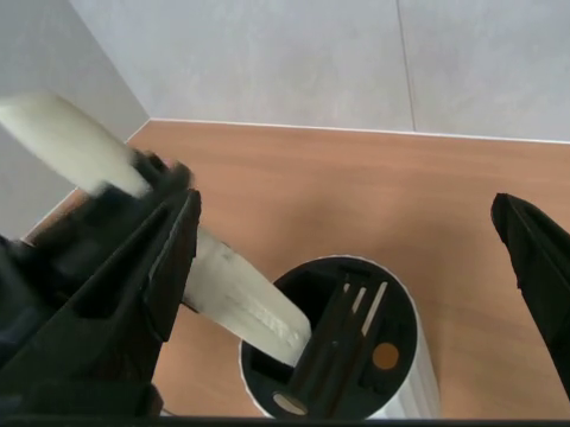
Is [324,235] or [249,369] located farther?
[324,235]

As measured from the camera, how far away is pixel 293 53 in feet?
2.309

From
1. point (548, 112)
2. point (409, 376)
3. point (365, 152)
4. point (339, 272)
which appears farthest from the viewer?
point (365, 152)

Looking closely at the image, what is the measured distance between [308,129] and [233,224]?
0.914ft

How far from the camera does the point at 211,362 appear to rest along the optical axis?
542 mm

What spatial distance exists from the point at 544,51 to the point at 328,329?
47.8 cm

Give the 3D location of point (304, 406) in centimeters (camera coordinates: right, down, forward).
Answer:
(1.4, 13.2, 26.4)

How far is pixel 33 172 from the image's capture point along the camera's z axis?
3.049 feet

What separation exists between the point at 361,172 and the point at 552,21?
1.167 feet

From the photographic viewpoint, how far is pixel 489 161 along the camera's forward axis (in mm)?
598

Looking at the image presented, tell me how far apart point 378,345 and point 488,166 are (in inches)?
17.52

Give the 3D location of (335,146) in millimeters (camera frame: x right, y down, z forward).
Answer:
(103, -136, 780)

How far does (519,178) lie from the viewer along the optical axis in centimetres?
55.3

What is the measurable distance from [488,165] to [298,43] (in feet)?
1.265

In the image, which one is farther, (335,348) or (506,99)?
(506,99)

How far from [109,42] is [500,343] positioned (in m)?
1.025

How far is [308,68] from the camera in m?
0.712

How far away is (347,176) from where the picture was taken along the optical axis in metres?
0.706

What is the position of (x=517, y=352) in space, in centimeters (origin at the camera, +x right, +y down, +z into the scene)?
(25.7, 15.5, 40.4)

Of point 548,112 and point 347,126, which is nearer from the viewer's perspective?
point 548,112

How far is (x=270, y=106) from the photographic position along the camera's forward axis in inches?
33.21

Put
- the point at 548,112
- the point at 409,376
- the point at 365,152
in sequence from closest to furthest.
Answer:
1. the point at 409,376
2. the point at 548,112
3. the point at 365,152

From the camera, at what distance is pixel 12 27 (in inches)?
33.73
